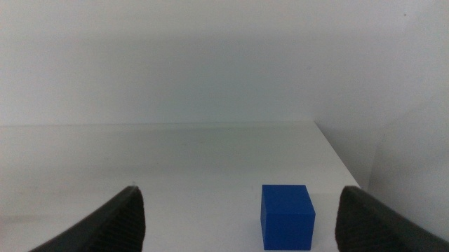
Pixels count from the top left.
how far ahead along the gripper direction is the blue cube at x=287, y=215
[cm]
16.3
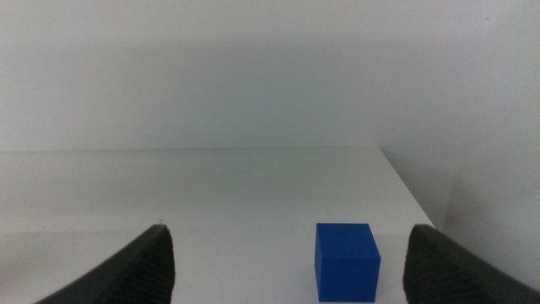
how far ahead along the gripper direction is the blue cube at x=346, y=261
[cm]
16.3
